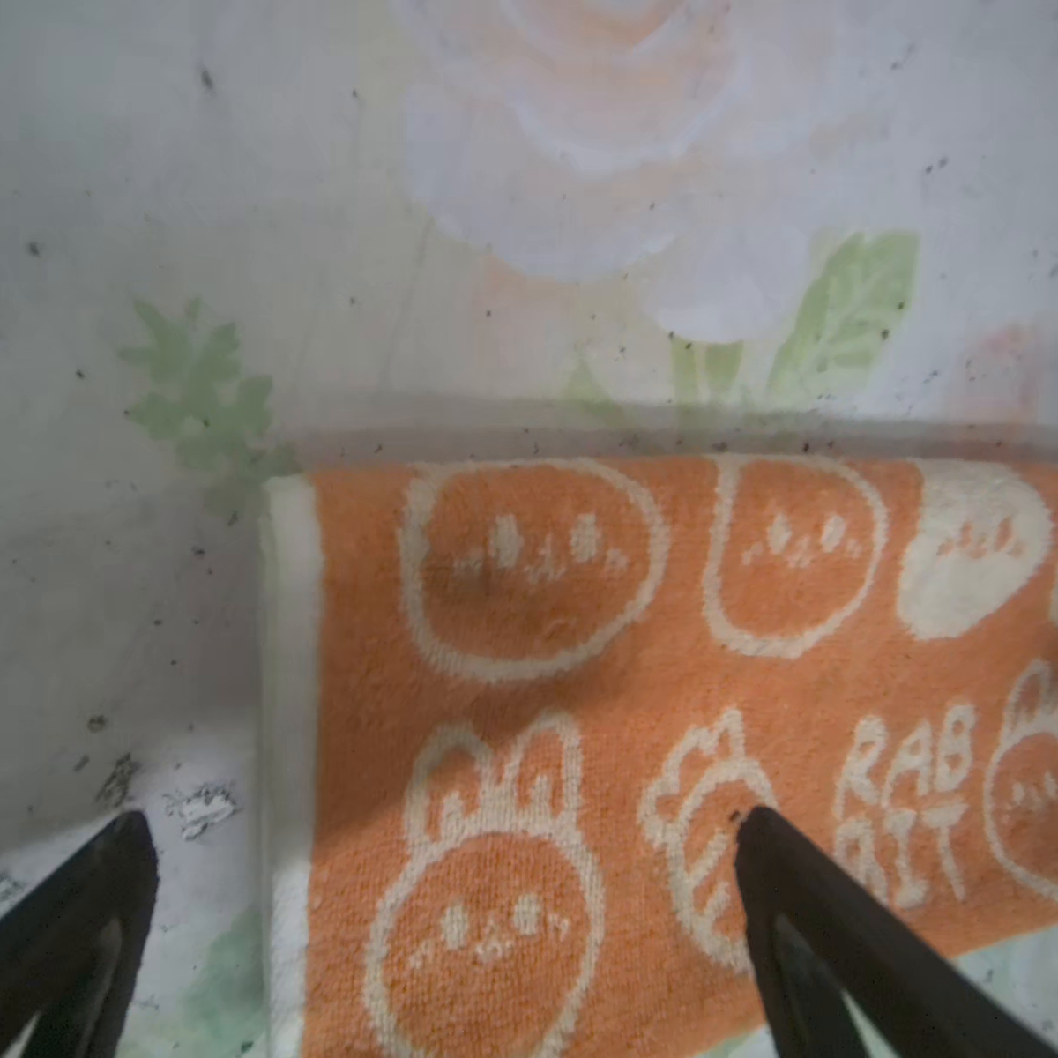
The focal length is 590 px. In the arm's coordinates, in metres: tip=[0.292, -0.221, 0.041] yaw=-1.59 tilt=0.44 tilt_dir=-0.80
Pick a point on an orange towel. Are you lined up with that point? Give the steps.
Orange towel: at (597, 655)
Spot straight below the gripper: (423, 804)
Error right in the picture ≈ 0.034 m
Error up in the picture ≈ 0.022 m
Picture right, in the arm's axes = (cos(yaw), sin(yaw)) = (cos(-1.59), sin(-1.59)) = (-0.019, -1.000)
Picture up, in the arm's axes = (-sin(yaw), cos(yaw)) = (1.000, -0.019)
Move = error right × picture right + error up × picture up = 0.034 × (-0.019, -1.000) + 0.022 × (1.000, -0.019) = (0.021, -0.034) m
Target = tip + move = (0.292, -0.221) + (0.021, -0.034) = (0.313, -0.255) m
Length of the move = √(0.021² + (-0.034)²) = 0.040 m
Lined up (within 0.02 m)? 0.040 ≥ 0.02, so no
